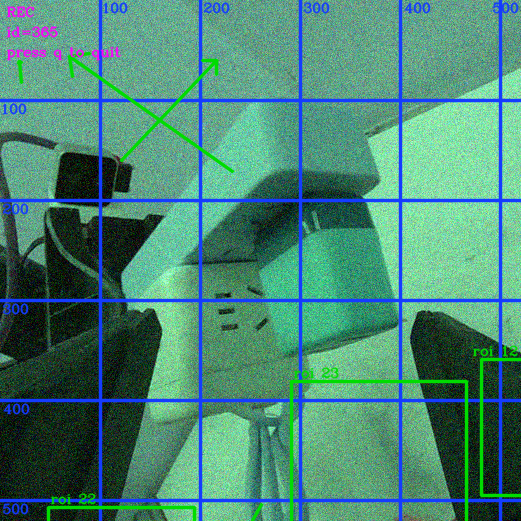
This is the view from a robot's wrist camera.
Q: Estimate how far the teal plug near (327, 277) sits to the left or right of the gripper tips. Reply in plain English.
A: It comes to 0.012 metres right.
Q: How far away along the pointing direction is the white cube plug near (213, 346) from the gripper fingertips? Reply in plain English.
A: Looks like 0.006 metres.
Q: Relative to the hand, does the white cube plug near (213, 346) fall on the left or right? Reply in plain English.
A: Should be left.
